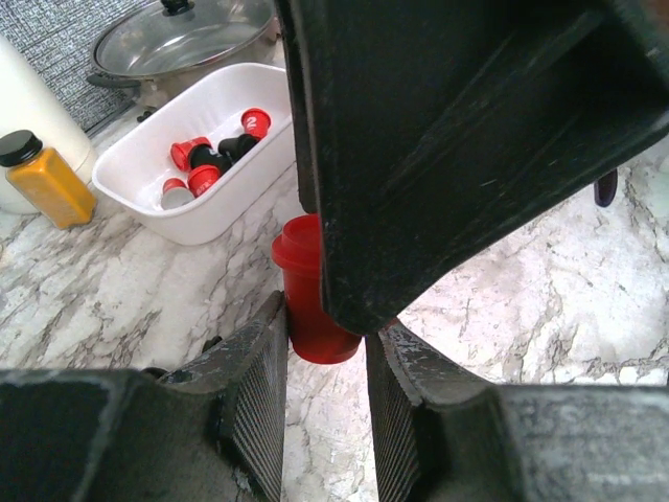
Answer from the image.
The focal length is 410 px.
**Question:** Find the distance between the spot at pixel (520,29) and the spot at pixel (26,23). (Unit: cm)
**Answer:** 69.6 cm

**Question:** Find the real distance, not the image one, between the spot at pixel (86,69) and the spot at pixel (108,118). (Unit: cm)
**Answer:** 7.5 cm

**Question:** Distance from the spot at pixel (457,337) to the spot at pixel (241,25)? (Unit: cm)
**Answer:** 59.9 cm

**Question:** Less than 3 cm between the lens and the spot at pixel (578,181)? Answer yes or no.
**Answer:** No

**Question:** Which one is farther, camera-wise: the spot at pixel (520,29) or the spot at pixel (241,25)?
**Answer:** The spot at pixel (241,25)

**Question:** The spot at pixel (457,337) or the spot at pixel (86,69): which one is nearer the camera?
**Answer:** The spot at pixel (457,337)

